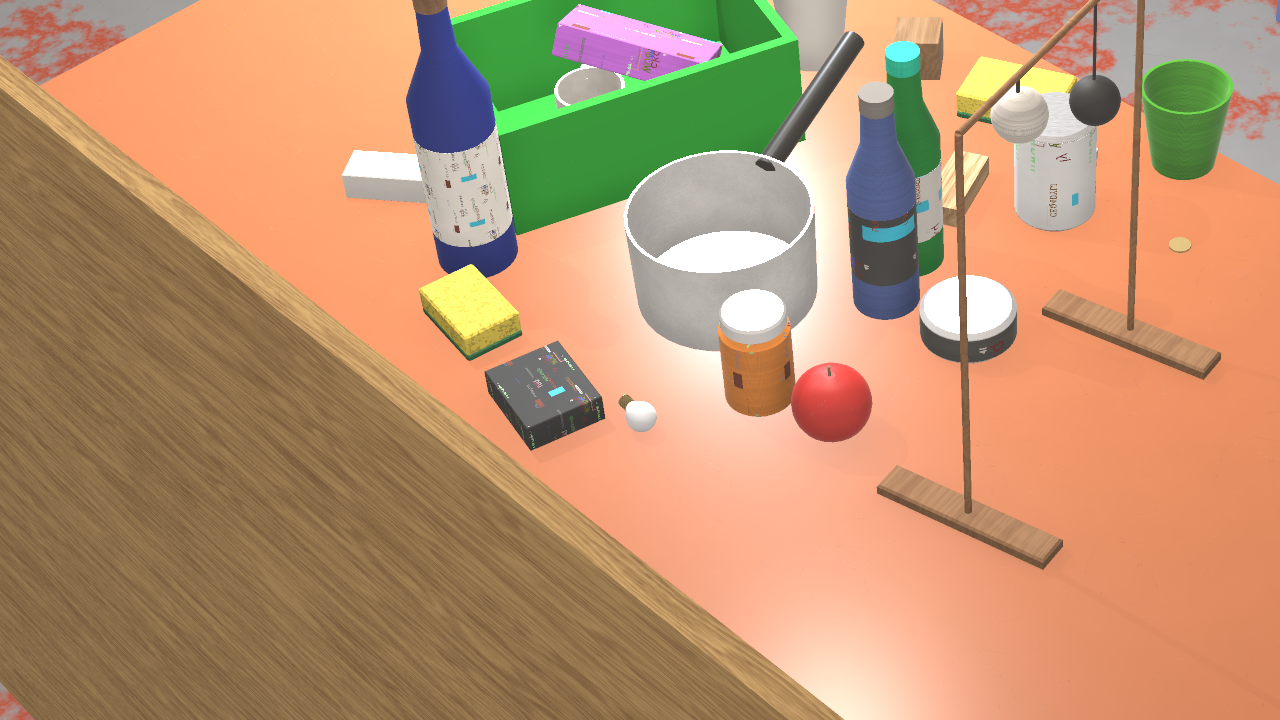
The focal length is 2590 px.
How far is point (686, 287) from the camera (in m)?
2.26
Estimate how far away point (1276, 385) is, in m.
2.20
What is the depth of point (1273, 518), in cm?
208.8
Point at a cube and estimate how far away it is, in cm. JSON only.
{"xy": [926, 40], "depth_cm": 253.6}
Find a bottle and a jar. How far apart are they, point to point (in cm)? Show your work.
Bottle: at (458, 151), depth: about 230.9 cm
Jar: at (756, 353), depth: about 217.8 cm
Difference in the image plane: about 31.7 cm
Depth difference = 230.9 - 217.8 = 13.1 cm
Distance = sqrt(difference in the image plane^2 + depth difference^2) = sqrt(31.7^2 + 13.1^2) = 34.3 cm
